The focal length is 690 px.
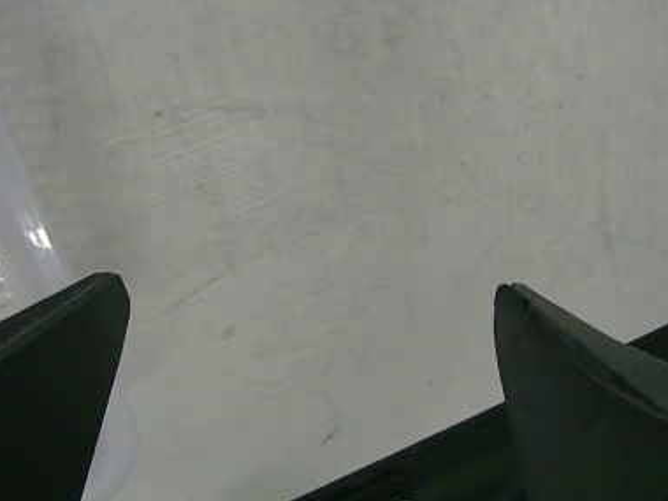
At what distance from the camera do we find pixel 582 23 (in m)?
0.387

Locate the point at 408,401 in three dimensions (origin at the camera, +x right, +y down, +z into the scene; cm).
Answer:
(4.9, 9.8, 45.6)

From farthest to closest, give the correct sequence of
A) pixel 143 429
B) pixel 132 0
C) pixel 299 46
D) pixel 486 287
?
1. pixel 486 287
2. pixel 143 429
3. pixel 299 46
4. pixel 132 0

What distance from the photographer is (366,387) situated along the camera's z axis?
440 millimetres

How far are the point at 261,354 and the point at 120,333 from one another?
0.260 metres

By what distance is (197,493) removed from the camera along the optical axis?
1.409ft

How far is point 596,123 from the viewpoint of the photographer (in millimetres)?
418

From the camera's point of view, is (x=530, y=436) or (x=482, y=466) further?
(x=482, y=466)

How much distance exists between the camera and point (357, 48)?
35.1 centimetres

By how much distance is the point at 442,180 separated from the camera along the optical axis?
398 mm

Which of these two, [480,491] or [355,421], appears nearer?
[355,421]

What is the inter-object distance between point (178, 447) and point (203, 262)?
0.389 ft

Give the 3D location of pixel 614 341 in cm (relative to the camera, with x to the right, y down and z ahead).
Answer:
(4.3, 1.4, 10.8)

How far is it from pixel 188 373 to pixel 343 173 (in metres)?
0.143

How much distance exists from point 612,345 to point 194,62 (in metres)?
0.269

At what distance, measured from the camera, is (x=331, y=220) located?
386 millimetres

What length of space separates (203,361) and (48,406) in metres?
0.285

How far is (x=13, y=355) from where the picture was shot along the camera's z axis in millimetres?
100

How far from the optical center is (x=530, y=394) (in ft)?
0.411

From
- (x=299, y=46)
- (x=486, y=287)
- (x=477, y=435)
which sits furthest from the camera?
(x=477, y=435)

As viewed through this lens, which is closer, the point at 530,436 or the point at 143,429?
the point at 530,436

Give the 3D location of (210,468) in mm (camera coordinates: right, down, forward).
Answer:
(-75, 132, 425)

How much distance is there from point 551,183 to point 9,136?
304mm
